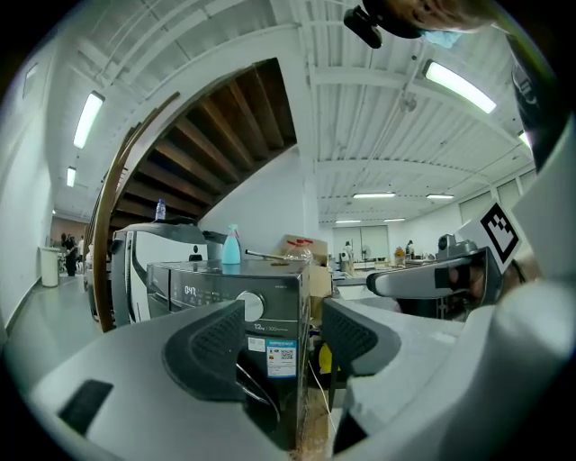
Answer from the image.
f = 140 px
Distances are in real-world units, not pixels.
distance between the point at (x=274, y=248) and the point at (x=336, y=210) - 346 cm
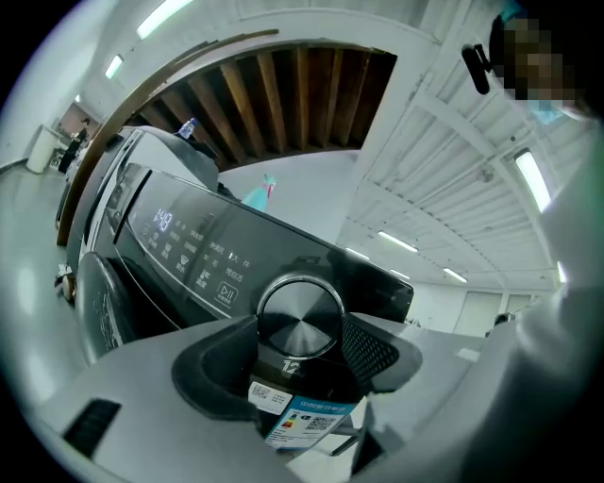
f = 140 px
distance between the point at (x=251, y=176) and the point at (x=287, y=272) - 189 cm
